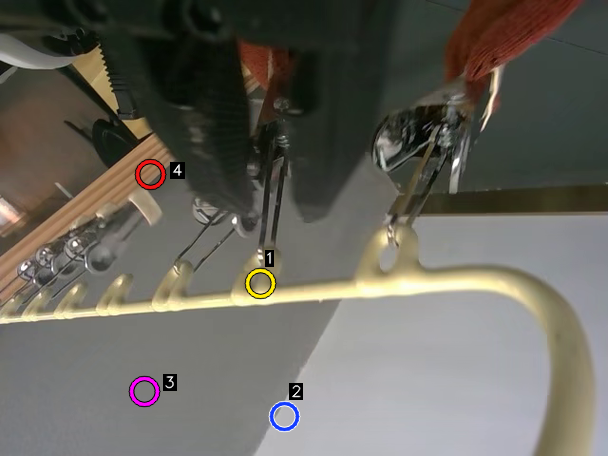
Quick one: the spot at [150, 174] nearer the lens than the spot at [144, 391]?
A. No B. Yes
B
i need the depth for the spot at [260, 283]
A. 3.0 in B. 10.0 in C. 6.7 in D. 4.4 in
D
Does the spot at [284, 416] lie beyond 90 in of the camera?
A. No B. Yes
A
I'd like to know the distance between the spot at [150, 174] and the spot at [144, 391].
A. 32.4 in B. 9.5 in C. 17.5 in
C
